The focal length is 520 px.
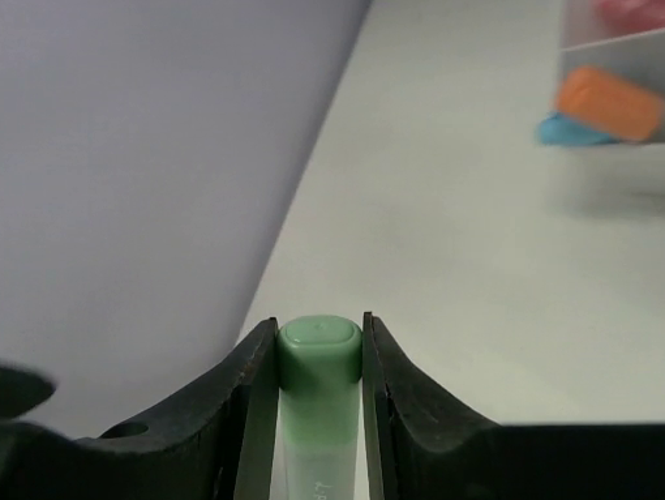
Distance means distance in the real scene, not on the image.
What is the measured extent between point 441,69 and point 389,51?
12.2 centimetres

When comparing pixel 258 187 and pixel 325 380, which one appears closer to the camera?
pixel 325 380

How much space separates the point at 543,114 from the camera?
39.4cm

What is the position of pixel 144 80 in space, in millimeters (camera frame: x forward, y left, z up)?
(607, 220, 198)

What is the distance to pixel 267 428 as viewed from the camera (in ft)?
0.368

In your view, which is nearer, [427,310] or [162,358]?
[427,310]

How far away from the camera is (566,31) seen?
0.885ft

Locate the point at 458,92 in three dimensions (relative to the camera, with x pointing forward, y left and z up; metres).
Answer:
(0.488, -0.119, 0.149)

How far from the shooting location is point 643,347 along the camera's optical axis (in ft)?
0.921

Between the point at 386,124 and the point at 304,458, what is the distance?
0.469m

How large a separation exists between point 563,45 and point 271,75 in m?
0.460

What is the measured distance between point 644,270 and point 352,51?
1.717 feet

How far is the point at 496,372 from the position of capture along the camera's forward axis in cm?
35.5

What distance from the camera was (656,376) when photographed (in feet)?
0.887

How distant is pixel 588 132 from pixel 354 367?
0.654ft

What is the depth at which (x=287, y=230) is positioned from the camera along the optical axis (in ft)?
2.302

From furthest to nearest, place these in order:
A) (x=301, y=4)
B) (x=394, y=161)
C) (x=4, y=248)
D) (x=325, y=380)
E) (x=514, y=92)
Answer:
(x=301, y=4), (x=4, y=248), (x=394, y=161), (x=514, y=92), (x=325, y=380)

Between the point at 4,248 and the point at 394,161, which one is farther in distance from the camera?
the point at 4,248

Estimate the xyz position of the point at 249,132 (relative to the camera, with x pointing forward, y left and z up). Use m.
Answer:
(0.676, 0.108, 0.153)

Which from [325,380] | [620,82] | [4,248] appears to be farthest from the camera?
[4,248]

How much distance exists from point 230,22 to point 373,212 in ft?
0.990

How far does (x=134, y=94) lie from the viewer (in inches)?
23.88

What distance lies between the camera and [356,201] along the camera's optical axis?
0.578 metres
